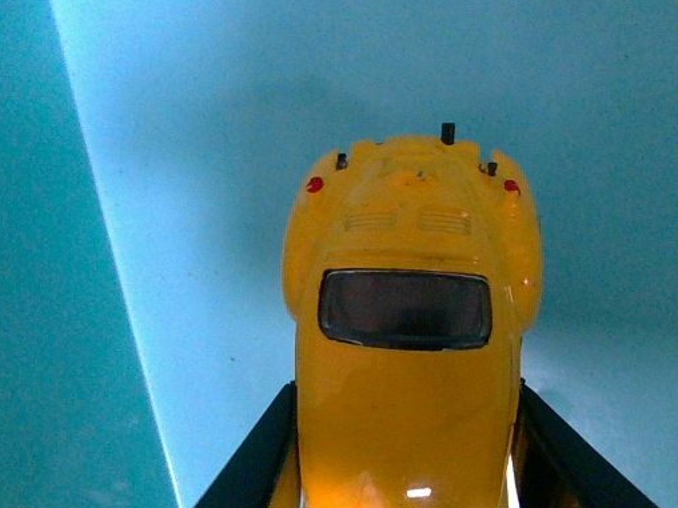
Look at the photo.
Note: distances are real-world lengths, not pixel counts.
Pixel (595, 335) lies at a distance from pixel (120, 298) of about 12 cm.
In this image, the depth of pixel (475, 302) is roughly 8 cm.
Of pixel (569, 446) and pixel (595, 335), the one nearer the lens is pixel (569, 446).
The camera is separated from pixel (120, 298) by 15 cm.
